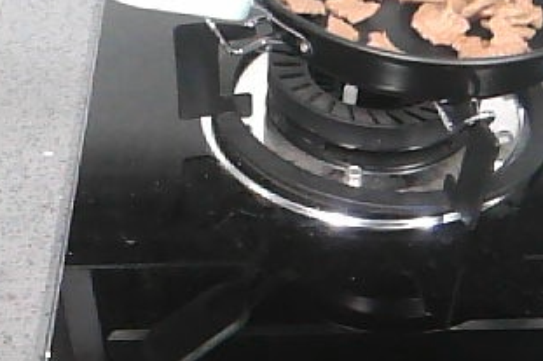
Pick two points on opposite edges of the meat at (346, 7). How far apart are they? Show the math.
Actual size ~ 2.2 cm
Edge pixels: (327, 1), (372, 15)
Size in the image = sqrt((372 - 327)**2 + (15 - 1)**2) = 47 px
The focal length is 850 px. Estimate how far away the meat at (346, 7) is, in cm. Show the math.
Distance from the camera = focal length * actual size / size in the image = 850 * 2.2 / 47 = 39.8 cm
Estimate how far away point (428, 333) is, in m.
0.354
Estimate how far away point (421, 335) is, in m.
0.354
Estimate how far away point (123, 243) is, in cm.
38.1
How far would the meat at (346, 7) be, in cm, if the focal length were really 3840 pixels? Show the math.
Distance from the camera = focal length * actual size / size in the image = 3840 * 2.2 / 47 = 179.7 cm
